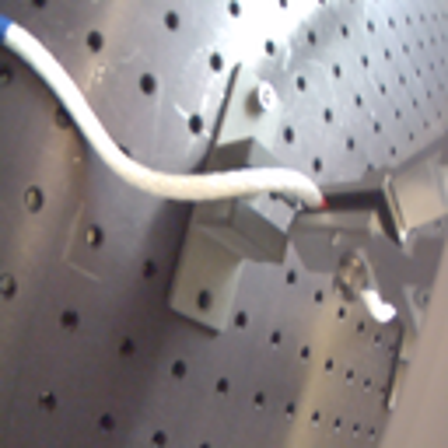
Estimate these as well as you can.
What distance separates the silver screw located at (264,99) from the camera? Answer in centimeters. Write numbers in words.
Sixteen centimetres
